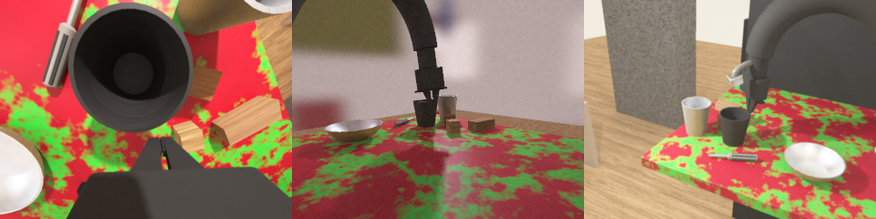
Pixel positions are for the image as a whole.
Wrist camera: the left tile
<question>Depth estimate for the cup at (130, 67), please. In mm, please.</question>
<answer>Approx. 151 millimetres</answer>
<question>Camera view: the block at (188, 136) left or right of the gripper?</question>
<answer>Right</answer>
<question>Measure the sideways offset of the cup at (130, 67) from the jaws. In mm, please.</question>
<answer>33 millimetres to the left</answer>
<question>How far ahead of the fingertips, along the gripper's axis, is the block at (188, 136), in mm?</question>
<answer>Approx. 40 millimetres</answer>
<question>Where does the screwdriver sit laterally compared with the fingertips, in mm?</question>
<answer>103 millimetres to the left</answer>
